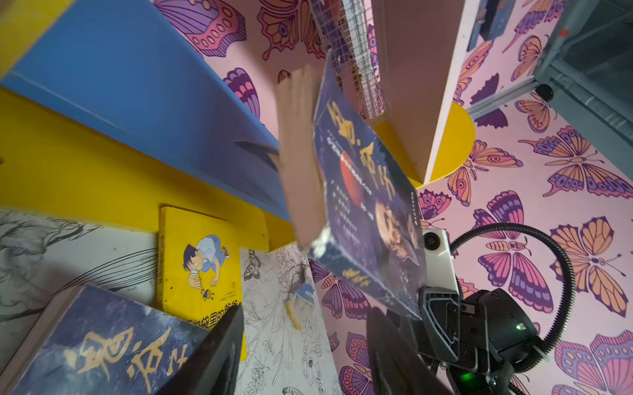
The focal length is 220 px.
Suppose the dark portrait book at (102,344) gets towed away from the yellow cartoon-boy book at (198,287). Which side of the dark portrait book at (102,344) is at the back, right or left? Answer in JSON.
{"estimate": "right"}

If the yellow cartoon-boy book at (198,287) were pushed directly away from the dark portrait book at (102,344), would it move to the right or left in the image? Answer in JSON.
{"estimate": "right"}

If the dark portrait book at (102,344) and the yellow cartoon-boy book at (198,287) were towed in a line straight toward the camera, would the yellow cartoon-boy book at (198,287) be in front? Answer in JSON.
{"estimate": "no"}

